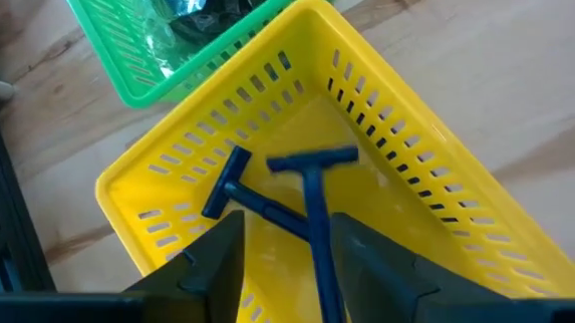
Say whether the green tray at [103, 6] is left of the gripper.
yes
In the image from the wrist camera, what shift lines the gripper up on the yellow basket at [306, 93], in centimeters?
Needs 1.5 cm to the right and 3.6 cm up to point at the yellow basket at [306, 93].
Quick one: in the hand's frame, is the green tray at [103, 6] up or down from the tool line, and how far, in centimeters?
Should be 7.8 cm up.
How much more must the gripper move forward for its fingers to be level with the green tray at [103, 6], in centimeters?
8.3 cm.
